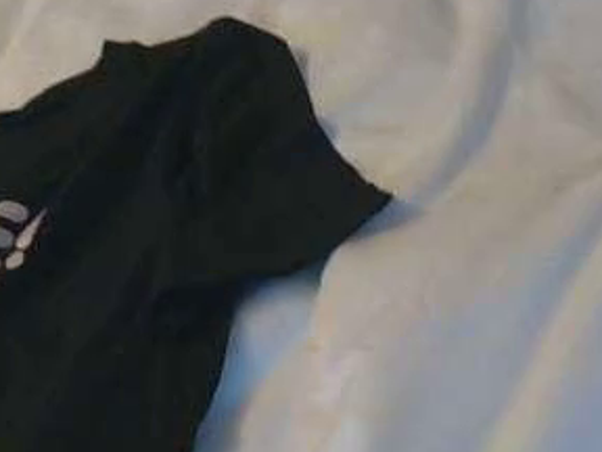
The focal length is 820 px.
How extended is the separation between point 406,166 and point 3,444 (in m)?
0.260

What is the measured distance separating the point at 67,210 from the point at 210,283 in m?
0.146

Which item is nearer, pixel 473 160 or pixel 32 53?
pixel 473 160

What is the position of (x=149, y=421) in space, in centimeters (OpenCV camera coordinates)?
(-7.0, 9.0, 36.6)

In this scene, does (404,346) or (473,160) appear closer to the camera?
(404,346)

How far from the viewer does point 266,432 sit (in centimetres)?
35.3

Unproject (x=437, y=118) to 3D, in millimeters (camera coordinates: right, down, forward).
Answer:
(76, -60, 489)

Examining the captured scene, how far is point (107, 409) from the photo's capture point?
1.229 feet

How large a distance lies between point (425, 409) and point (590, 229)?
11.2cm

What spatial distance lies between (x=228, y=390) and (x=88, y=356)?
77mm

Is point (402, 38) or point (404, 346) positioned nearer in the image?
point (404, 346)

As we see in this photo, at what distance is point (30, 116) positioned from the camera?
639 mm

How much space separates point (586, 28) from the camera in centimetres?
51.6

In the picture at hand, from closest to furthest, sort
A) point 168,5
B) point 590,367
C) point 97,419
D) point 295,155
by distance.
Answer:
1. point 590,367
2. point 97,419
3. point 295,155
4. point 168,5

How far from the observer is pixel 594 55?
49.5cm

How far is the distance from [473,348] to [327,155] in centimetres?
17.8

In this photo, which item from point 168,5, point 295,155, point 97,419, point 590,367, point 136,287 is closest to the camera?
point 590,367

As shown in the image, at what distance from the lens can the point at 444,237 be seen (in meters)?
0.408

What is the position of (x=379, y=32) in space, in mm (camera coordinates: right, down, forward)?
(50, -126, 568)

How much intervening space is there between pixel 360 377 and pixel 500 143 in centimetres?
16.9

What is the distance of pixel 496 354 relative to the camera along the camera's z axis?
13.41 inches

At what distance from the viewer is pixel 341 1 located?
0.617 meters

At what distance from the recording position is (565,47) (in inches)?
19.93
